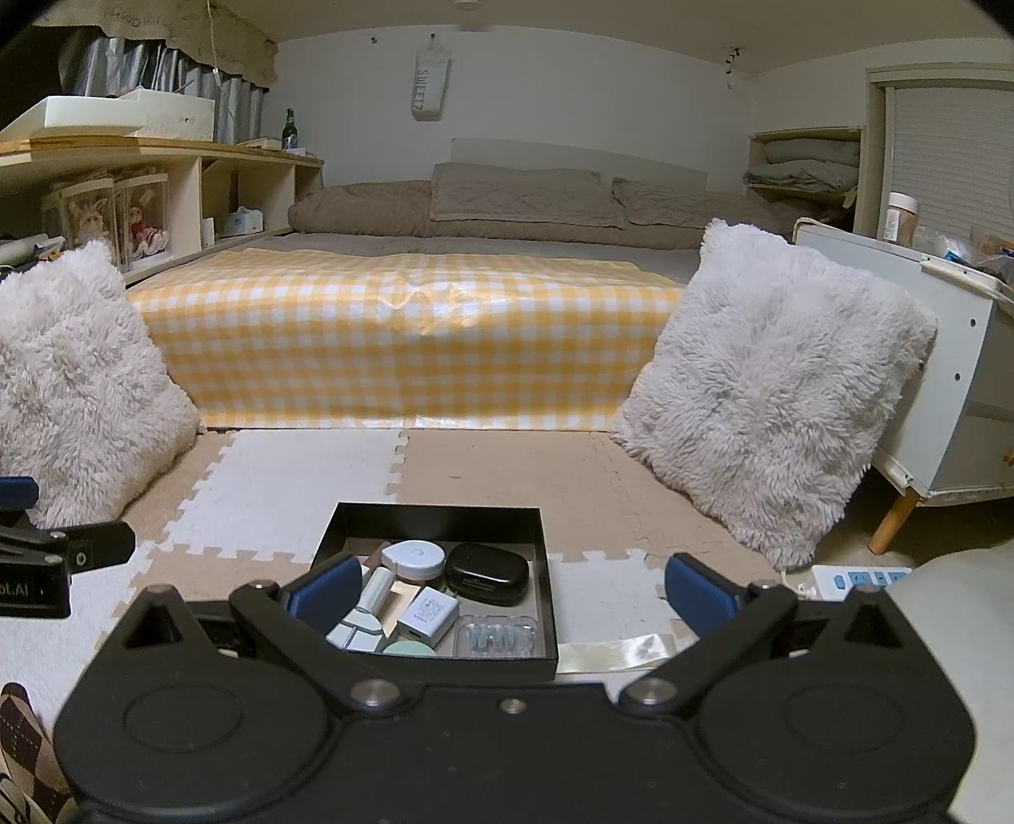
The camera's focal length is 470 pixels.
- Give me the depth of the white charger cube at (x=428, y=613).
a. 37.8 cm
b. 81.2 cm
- a.
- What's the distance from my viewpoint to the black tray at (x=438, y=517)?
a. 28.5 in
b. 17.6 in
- b.
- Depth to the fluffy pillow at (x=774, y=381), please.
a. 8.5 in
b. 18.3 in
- b.
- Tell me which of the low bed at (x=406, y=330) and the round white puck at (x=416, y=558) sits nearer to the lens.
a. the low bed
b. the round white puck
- b.
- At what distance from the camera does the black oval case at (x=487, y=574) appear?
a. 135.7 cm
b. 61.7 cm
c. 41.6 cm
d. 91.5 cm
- c.
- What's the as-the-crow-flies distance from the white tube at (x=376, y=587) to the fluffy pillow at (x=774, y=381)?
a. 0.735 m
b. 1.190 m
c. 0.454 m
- c.
